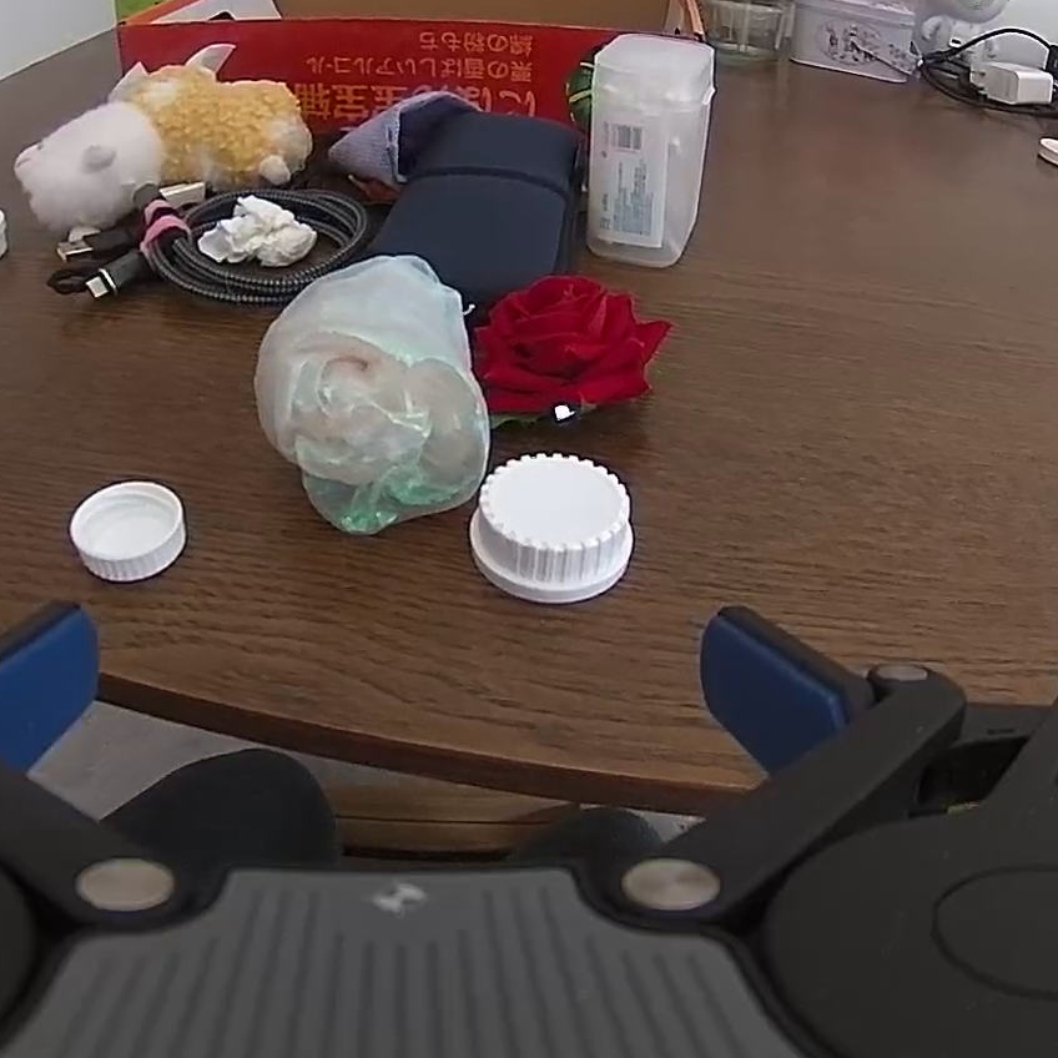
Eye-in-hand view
Looking at the picture, would you say the yellow-white plush toy is left or right of the red cardboard box at <500, 35>?
=> left
can you tell me if the bundled plastic bag at <369, 396> is down or up from the yellow-white plush toy in the picture?
=> down
Relative to the bundled plastic bag at <369, 396>, which way is the ribbed white lid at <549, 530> in the photo: right or left?
=> right
I'm curious, is the bundled plastic bag at <369, 396> wider than 100 millimeters? Reply YES or NO.
=> NO.
The gripper's maximum opening is 80 millimeters. Is the ribbed white lid too wide to go between the fingers? Reply YES or NO.
=> NO.
Ignoring left and right, is the ribbed white lid up or down from the yellow-white plush toy in the picture?
=> down
Seen from the camera, does the red cardboard box at <500, 35> appear farther or closer than the ribbed white lid?
=> farther
Relative to the photo, should the red cardboard box at <500, 35> be pushed down or up so it arrives at the bundled plastic bag at <369, 396>?
=> down
